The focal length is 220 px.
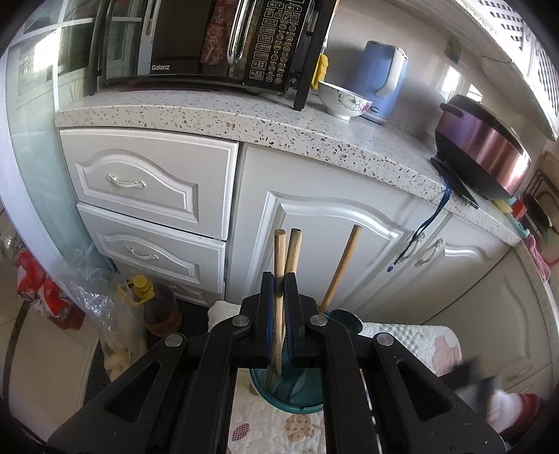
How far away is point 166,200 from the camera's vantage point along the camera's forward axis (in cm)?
37.7

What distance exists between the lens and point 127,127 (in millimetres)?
278

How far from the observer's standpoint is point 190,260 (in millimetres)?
481

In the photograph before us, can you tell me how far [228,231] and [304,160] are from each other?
23.2cm

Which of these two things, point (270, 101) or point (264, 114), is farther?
point (270, 101)

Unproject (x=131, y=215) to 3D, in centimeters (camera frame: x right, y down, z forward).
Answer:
(-33.9, -3.0, 41.9)

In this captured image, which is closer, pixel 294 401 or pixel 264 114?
pixel 294 401

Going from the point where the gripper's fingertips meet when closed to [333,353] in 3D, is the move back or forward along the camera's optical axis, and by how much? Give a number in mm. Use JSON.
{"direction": "back", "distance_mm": 69}

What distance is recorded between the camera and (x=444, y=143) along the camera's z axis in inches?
17.95

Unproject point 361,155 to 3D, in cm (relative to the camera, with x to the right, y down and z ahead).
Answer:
(12.5, -10.7, 28.6)

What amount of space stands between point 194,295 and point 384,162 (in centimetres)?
68.1

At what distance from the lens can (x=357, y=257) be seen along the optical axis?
471 mm

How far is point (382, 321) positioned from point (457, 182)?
63.2cm

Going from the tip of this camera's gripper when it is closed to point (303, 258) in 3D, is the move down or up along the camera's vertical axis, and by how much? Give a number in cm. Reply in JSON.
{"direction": "down", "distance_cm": 3.5}

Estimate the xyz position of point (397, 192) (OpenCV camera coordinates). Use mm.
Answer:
(215, -65, 337)

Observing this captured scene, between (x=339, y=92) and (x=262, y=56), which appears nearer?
(x=262, y=56)

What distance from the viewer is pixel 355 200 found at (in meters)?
0.366

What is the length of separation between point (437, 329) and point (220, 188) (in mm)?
576

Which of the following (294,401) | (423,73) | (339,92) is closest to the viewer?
(294,401)

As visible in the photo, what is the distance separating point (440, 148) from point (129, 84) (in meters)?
0.895

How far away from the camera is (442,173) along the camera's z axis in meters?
0.342

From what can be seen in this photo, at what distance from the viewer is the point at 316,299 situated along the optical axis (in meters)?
0.618

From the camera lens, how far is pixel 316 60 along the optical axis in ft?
0.909

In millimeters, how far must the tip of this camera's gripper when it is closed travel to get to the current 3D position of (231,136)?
238

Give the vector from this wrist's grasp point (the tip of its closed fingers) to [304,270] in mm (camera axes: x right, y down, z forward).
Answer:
(69, 68, 390)

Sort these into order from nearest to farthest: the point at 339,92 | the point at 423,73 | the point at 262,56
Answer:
1. the point at 262,56
2. the point at 339,92
3. the point at 423,73

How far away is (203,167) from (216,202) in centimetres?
7.3
